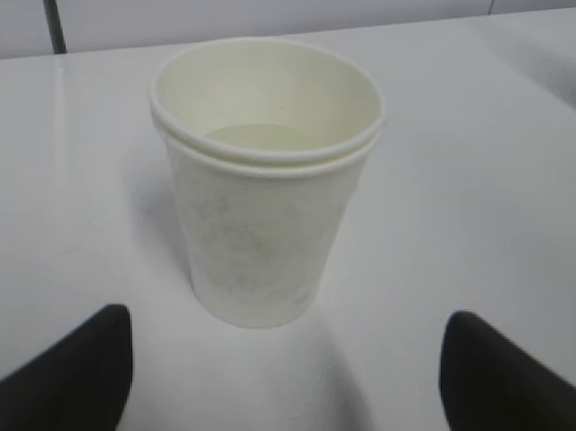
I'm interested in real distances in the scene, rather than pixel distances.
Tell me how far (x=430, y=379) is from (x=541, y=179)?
17.7 centimetres

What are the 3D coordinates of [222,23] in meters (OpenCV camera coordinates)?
(-0.060, -0.179, 0.464)

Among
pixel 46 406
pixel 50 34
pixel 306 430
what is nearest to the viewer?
pixel 46 406

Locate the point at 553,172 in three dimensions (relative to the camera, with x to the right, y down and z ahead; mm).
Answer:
(175, -29, 334)

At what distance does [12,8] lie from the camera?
38.3cm

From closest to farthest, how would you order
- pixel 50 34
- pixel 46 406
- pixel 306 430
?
pixel 46 406, pixel 306 430, pixel 50 34

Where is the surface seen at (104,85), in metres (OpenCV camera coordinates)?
(-0.139, -0.099, 0.380)

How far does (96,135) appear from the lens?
330mm

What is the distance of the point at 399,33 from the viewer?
1.625ft

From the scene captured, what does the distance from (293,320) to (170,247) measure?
0.254ft

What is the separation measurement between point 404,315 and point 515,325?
0.05m

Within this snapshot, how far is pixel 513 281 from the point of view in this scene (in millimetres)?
255

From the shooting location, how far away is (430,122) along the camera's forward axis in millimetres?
368

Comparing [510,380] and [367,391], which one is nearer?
[510,380]

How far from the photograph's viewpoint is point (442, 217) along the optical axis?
28.8 centimetres

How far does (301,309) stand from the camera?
0.23 metres

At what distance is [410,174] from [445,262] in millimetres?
74

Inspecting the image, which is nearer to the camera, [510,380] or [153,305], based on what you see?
[510,380]

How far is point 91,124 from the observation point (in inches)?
13.37

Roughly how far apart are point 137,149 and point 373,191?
5.98 inches

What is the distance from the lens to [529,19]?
0.57 metres

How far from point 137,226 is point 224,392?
109 mm

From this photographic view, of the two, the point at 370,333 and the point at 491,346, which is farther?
the point at 370,333
